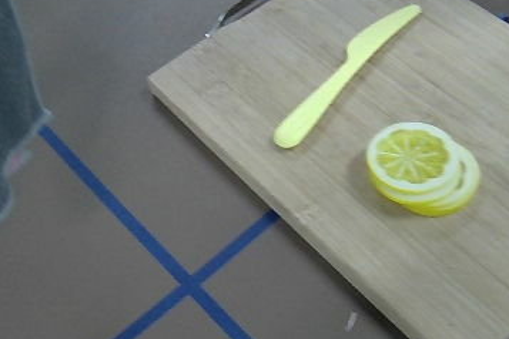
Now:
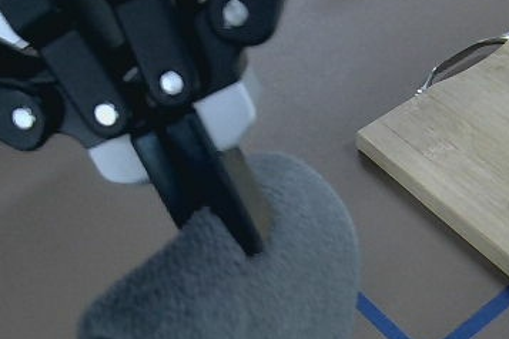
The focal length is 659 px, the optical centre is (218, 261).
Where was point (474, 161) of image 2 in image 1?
[244, 101]
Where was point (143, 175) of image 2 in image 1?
moved
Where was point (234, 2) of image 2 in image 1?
moved
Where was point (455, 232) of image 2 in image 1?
[227, 167]
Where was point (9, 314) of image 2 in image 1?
out of view
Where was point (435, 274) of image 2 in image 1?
[206, 205]
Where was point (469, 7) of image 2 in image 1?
out of view
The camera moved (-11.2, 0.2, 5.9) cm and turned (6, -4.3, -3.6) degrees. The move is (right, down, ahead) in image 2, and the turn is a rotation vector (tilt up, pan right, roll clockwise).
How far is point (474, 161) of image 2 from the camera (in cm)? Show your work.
In image 1: (244, 101)
Lens distortion: small
With the camera's turn undone = (244, 101) rotated by (-6, 4.3, 3.6) degrees = (301, 175)
Parallax in x = 301 - 474 = -173 px
Pixels from centre = 301 - 218 = 83 px
Depth = (focal length × move right - pixels from centre × move ahead) / parallax = (659 × (-11.2) - 83 × 5.9) / (-173) = (-7380.8 - 489.7) / (-173) = -7870.5 / (-173) = 45.5 cm
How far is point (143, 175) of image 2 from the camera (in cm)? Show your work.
In image 1: it moved, so can't triangulate
Estimated depth ≈ 18.7 cm
